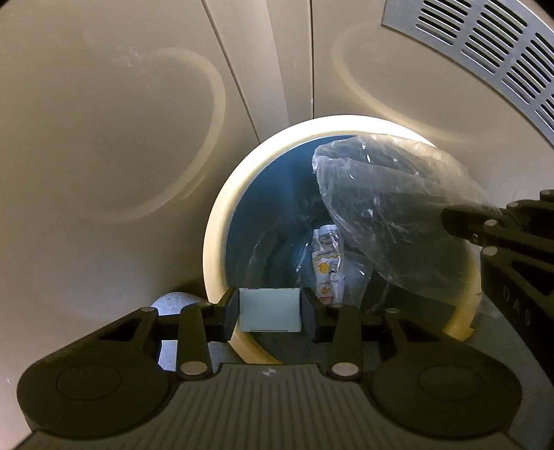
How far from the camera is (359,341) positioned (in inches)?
2.87

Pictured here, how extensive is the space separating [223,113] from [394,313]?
22.0cm

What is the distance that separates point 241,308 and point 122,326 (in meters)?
0.07

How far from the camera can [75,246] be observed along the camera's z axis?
154mm

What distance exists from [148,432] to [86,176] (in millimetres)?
163

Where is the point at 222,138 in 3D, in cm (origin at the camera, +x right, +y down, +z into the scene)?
(-5.0, -9.4, 24.6)

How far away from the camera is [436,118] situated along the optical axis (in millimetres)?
180

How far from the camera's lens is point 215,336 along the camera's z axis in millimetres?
96

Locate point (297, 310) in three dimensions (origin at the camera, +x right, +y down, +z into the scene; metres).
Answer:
(0.013, 0.041, 0.127)

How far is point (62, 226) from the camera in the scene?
13.6 cm

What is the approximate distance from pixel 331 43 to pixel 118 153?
7.78 inches

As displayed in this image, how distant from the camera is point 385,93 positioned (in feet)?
0.64

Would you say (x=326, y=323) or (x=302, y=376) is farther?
(x=326, y=323)

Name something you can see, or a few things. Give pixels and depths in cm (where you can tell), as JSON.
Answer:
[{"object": "pale green carton", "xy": [269, 314], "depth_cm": 12.8}, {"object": "round waste bin", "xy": [216, 222]}, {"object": "small printed wrapper", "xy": [325, 267]}]

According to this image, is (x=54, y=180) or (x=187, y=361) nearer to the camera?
(x=187, y=361)

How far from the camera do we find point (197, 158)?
23.1 centimetres

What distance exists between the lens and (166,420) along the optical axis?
0.128 ft
